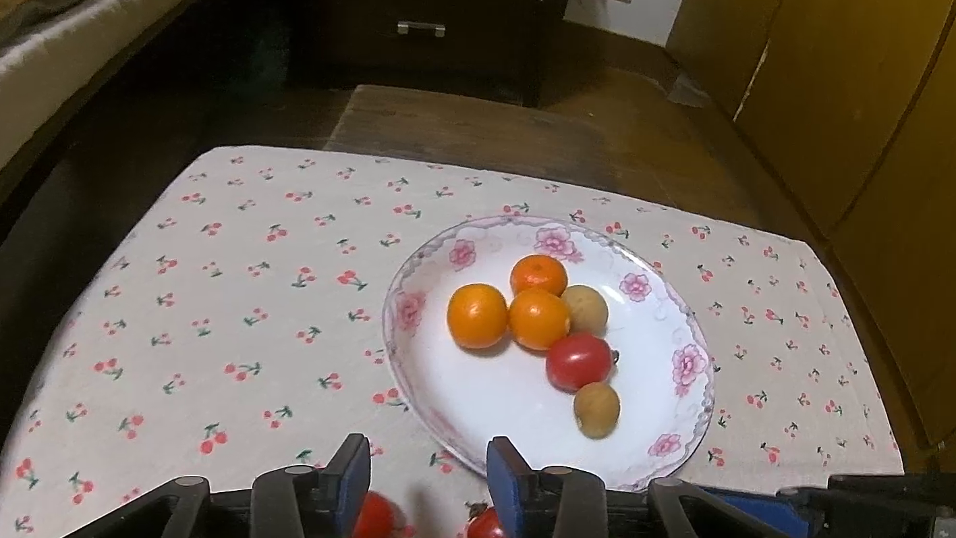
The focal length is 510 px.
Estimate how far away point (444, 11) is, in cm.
85.0
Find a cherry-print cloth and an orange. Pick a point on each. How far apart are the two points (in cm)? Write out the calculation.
Cherry-print cloth: at (221, 349), depth: about 26.7 cm
Orange: at (475, 306), depth: about 26.7 cm
Difference across the image: about 14.3 cm
Depth difference = 26.7 - 26.7 = 0.0 cm
Total distance = sqrt(difference across the image^2 + depth difference^2) = sqrt(14.3^2 + 0.0^2) = 14.3 cm
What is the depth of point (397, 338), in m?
0.255
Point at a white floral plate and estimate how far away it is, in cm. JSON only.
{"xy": [468, 398], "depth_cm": 26.3}
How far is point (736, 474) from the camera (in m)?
0.256
